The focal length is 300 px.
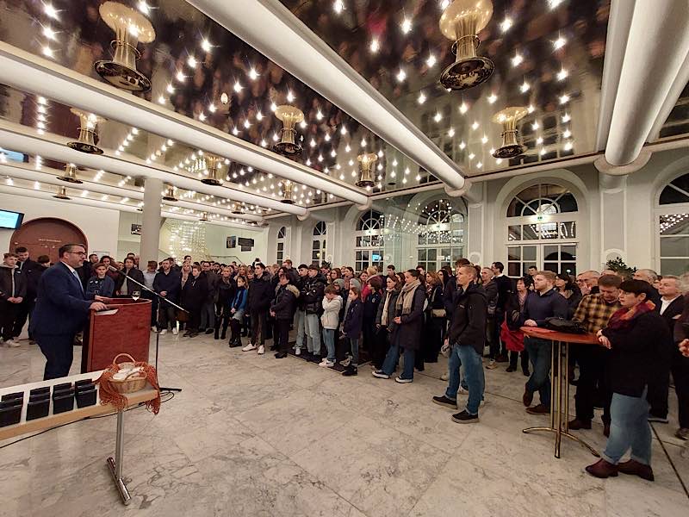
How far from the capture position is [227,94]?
4500mm

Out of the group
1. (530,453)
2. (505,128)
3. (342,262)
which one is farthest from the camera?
(342,262)

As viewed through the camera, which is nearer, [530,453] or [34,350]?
[530,453]

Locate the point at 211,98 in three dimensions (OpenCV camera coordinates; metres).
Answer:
(-2.07, -2.49, 4.61)

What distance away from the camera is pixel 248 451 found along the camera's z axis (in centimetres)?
244

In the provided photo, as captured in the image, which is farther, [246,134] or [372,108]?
[246,134]

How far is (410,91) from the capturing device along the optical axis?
14.0ft

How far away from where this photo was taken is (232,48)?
3.49 meters

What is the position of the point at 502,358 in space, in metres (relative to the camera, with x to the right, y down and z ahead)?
(2.83, 1.78, 5.30)

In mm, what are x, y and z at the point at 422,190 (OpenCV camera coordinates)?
(2469, -2142, 9375)

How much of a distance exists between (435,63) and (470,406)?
401cm

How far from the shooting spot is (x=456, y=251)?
10359mm

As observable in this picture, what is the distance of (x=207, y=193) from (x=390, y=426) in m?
9.02

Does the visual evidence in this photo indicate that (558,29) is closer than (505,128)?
Yes

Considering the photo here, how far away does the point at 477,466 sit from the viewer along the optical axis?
2326 millimetres

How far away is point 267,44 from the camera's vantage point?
114 inches

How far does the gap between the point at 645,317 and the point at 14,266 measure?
27.1 ft

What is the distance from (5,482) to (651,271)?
263 inches

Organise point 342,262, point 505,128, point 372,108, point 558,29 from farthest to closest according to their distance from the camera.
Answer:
point 342,262 → point 505,128 → point 372,108 → point 558,29

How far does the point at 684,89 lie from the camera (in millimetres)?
4102

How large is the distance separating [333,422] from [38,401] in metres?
2.21

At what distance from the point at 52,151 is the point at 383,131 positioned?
712 centimetres

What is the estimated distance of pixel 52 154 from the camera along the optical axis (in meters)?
6.45
